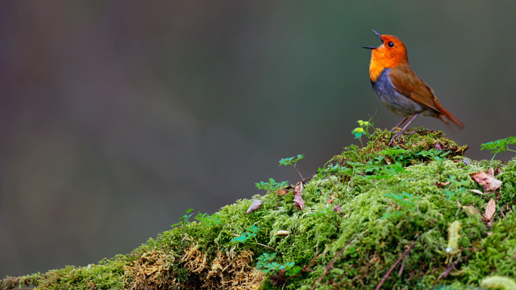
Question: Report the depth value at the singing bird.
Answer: 45.3 cm

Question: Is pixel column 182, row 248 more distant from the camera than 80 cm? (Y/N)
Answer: N

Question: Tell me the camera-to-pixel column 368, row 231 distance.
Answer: 26.9 cm

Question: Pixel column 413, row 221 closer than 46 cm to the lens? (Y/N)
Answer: Y

